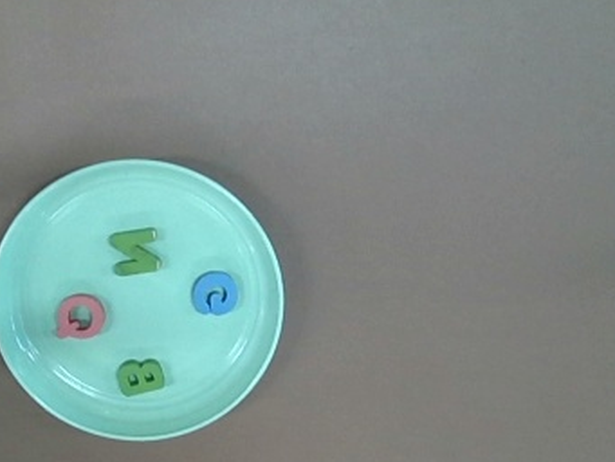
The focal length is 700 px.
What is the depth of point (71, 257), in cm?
48.1
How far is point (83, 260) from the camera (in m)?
0.482
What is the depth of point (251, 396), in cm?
51.8
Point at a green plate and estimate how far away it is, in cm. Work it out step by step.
Pixel: (29, 336)
Edge pixels: (137, 159), (137, 441)
Apparent size = 441 - 159 = 282 px
True size ≈ 19.8 cm
Distance = focal length * true size / apparent size = 700 * 19.8 / 282 = 49.1 cm
